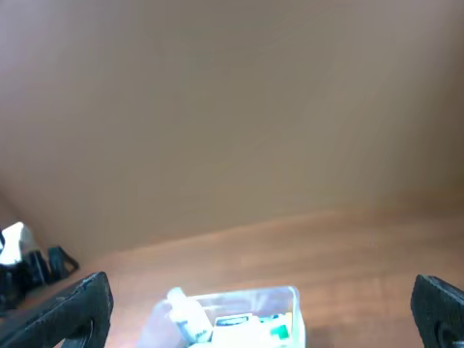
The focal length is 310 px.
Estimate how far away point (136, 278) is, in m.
0.919
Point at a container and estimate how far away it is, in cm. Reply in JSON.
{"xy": [269, 301], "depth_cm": 62.6}
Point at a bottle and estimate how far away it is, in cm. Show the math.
Position in the image: (188, 314)
Edge pixels: (177, 324), (201, 307)
Size in pixels = sqrt((201 - 177)^2 + (324 - 307)^2) = 29 px
Actual size ≈ 5.8 cm
Depth = focal length * actual size / size in pixels = 310 * 5.8 / 29 = 62.0 cm
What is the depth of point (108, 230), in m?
1.031
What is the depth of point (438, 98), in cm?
75.2
